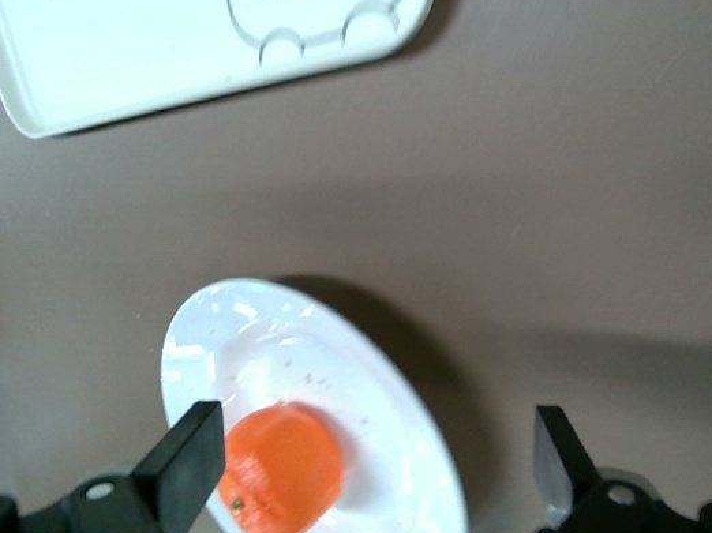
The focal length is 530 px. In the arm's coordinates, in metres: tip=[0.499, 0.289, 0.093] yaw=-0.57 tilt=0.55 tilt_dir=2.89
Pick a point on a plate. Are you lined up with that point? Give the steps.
Plate: at (253, 345)
Spot straight below the gripper: (501, 298)
Offset right in the image ≈ -0.159 m
Offset up in the image ≈ -0.061 m
Image right, in the arm's axes = (cos(yaw), sin(yaw)) = (cos(-0.57), sin(-0.57)) = (0.842, -0.540)
Image up, in the arm's axes = (-sin(yaw), cos(yaw)) = (0.540, 0.842)
Move = offset right · image right + offset up · image up = -0.159 · (0.842, -0.540) + (-0.061) · (0.540, 0.842) = (-0.167, 0.034) m
Goal = tip + move = (0.499, 0.289) + (-0.167, 0.034) = (0.332, 0.323) m
Length of the move = √((-0.167)² + 0.034²) = 0.170 m
Lined up (within 0.02 m)? 0.170 ≥ 0.02, so no
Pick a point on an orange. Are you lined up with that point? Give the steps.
Orange: at (283, 477)
Spot straight below the gripper: (501, 298)
Offset right in the image ≈ -0.098 m
Offset up in the image ≈ -0.103 m
Image right, in the arm's axes = (cos(yaw), sin(yaw)) = (cos(-0.57), sin(-0.57)) = (0.842, -0.540)
Image up, in the arm's axes = (-sin(yaw), cos(yaw)) = (0.540, 0.842)
Move = offset right · image right + offset up · image up = -0.098 · (0.842, -0.540) + (-0.103) · (0.540, 0.842) = (-0.138, -0.034) m
Goal = tip + move = (0.499, 0.289) + (-0.138, -0.034) = (0.361, 0.255) m
Length of the move = √((-0.138)² + (-0.034)²) = 0.142 m
Lined up (within 0.02 m)? 0.142 ≥ 0.02, so no
